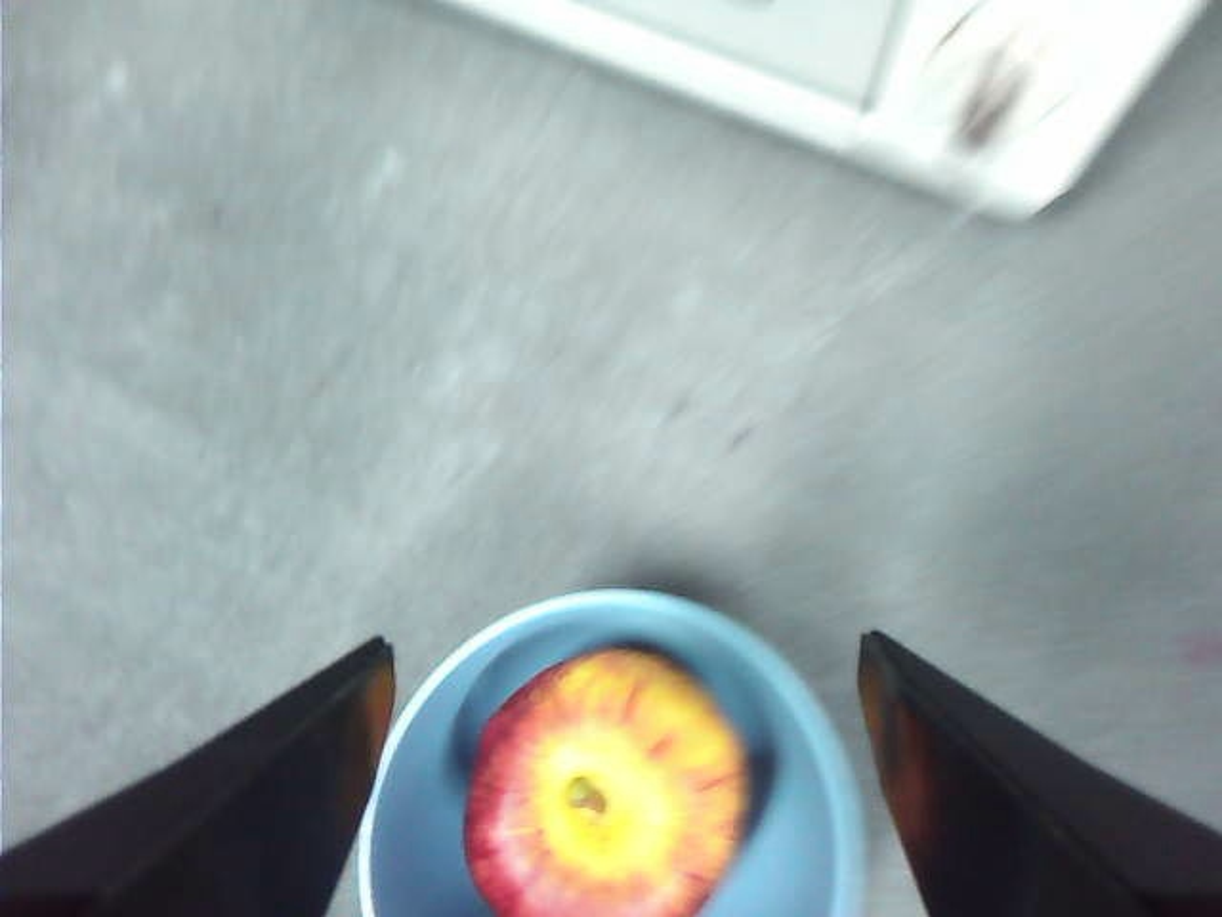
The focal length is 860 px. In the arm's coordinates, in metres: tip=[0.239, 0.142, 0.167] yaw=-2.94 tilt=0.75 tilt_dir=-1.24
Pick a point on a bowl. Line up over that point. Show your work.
Bowl: at (814, 767)
Spot straight below the gripper: (670, 717)
Error right in the picture ~ 0.036 m
Error up in the picture ~ -0.009 m
Picture right, in the arm's axes = (cos(yaw), sin(yaw)) = (cos(-2.94), sin(-2.94)) = (-0.980, -0.200)
Picture up, in the arm's axes = (-sin(yaw), cos(yaw)) = (0.200, -0.980)
Move = error right * picture right + error up * picture up = 0.036 * (-0.980, -0.200) + (-0.009) * (0.200, -0.980) = (-0.037, 0.002) m
New position = tip + move = (0.239, 0.142) + (-0.037, 0.002) = (0.202, 0.144) m
Distance to move = sqrt((-0.037)**2 + 0.002**2) = 0.037 m
Lined up before moving (within 0.02 m)? 0.037 >= 0.02, so no
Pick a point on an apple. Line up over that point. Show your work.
Apple: at (602, 801)
Spot straight below the gripper: (670, 717)
Error right in the picture ~ -0.016 m
Error up in the picture ~ -0.019 m
Picture right, in the arm's axes = (cos(yaw), sin(yaw)) = (cos(-2.94), sin(-2.94)) = (-0.980, -0.200)
Picture up, in the arm's axes = (-sin(yaw), cos(yaw)) = (0.200, -0.980)
Move = error right * picture right + error up * picture up = -0.016 * (-0.980, -0.200) + (-0.019) * (0.200, -0.980) = (0.012, 0.022) m
New position = tip + move = (0.239, 0.142) + (0.012, 0.022) = (0.251, 0.164) m
Distance to move = sqrt(0.012**2 + 0.022**2) = 0.025 m
Lined up before moving (within 0.02 m)? 0.025 >= 0.02, so no
